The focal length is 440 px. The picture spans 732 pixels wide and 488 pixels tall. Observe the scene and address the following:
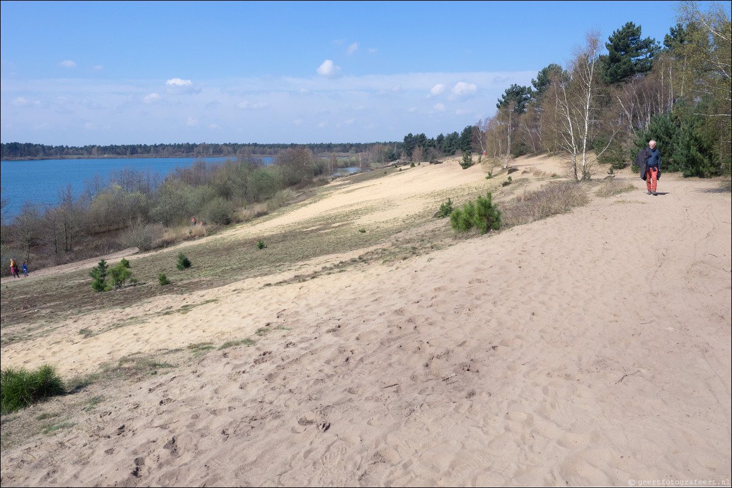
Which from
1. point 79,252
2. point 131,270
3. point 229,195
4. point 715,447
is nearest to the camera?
point 715,447

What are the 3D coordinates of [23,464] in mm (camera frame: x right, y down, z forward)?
(-3278, 2112, 4219)

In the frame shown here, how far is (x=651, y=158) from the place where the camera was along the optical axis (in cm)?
792

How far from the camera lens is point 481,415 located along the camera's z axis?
13.2ft

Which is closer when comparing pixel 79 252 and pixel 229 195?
pixel 79 252

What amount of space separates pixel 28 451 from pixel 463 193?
94.2 feet

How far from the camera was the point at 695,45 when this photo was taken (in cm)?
878

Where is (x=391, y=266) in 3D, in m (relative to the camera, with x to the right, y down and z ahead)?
(0.69, 0.61, 11.80)

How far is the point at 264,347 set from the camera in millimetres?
6793

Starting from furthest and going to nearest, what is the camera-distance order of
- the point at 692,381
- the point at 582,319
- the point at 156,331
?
the point at 156,331, the point at 582,319, the point at 692,381

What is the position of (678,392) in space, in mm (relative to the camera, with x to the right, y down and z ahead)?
(2559, 1216, 3615)

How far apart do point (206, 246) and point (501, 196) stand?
1957 centimetres

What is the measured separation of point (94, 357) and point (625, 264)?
30.1ft

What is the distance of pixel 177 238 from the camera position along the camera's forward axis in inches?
1467

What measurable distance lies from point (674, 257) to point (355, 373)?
370 centimetres

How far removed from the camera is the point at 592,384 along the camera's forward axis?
4160 millimetres

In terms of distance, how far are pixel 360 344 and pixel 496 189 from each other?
23120mm

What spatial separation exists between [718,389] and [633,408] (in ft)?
2.13

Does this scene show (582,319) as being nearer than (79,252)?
Yes

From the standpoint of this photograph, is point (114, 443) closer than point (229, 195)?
Yes

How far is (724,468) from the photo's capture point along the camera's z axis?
2846mm

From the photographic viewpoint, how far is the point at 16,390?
604 centimetres

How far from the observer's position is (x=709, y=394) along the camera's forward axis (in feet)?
11.0
